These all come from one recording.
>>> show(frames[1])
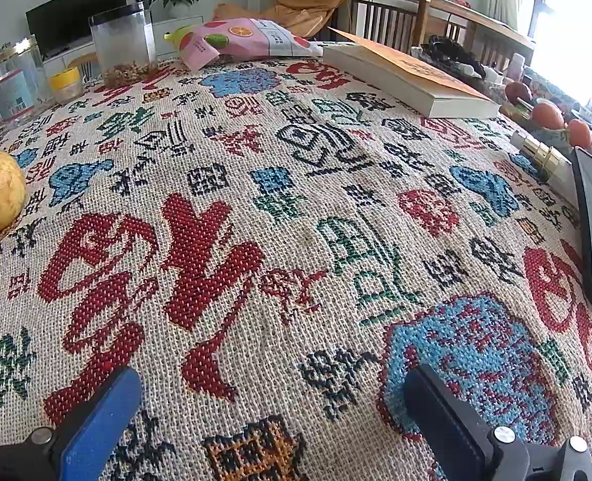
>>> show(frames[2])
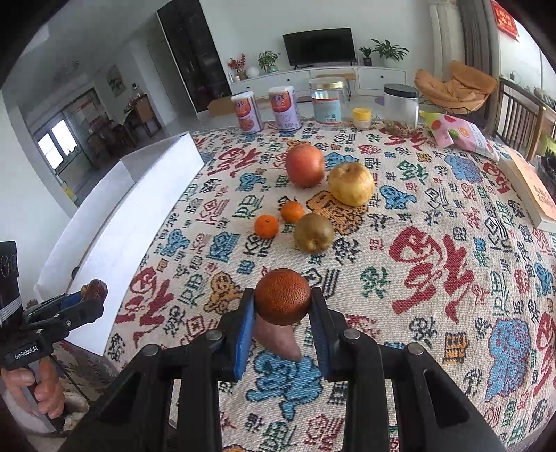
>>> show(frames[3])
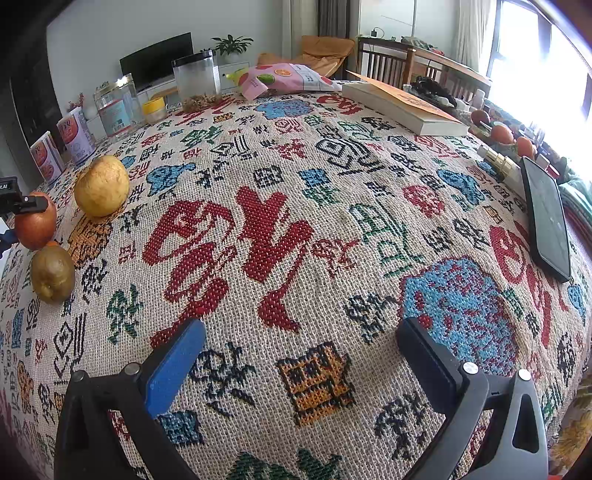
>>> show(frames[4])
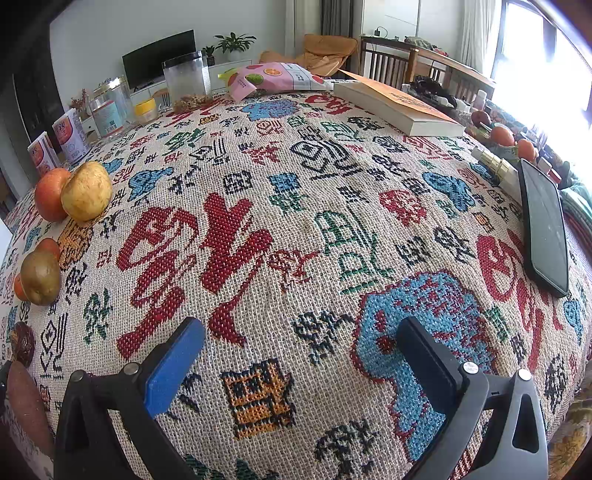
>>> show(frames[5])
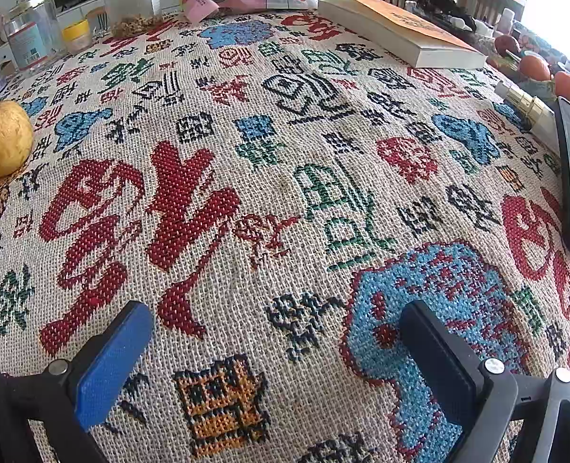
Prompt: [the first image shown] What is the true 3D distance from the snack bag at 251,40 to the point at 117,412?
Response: about 42.7 centimeters

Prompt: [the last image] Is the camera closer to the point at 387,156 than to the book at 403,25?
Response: yep

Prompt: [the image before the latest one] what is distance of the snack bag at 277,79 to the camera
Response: about 31.4 centimeters

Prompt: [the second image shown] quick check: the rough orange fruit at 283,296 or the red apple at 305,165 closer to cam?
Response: the rough orange fruit

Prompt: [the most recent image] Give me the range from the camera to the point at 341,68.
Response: about 23.1 centimeters

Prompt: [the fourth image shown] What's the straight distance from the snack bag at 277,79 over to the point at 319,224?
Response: about 33.5 centimeters

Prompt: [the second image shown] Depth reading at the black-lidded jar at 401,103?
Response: about 34.5 centimeters

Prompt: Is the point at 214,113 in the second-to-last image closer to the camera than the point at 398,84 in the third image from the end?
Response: yep

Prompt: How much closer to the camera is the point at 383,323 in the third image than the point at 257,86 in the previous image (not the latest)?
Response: 20.2 centimeters

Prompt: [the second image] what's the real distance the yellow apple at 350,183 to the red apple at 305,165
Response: about 7.7 centimeters

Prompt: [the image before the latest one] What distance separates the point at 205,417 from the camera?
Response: about 8.2 centimeters

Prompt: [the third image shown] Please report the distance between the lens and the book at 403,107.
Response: about 25.5 centimeters

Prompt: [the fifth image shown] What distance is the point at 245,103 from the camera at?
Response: about 18.4 centimeters

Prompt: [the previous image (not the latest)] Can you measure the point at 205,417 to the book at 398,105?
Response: about 38.3 centimeters

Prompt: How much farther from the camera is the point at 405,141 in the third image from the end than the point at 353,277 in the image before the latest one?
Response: 11.1 centimeters

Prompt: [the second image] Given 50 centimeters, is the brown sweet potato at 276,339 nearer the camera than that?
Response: yep

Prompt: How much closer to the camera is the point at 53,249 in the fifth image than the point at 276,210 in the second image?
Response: 20.7 centimeters

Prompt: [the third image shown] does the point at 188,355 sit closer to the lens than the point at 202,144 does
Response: yep

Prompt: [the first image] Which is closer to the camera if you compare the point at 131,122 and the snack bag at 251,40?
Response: the point at 131,122

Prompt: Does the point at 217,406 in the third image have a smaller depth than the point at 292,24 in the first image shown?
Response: yep

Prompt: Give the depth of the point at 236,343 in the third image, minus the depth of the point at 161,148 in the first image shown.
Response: -10.8 centimeters

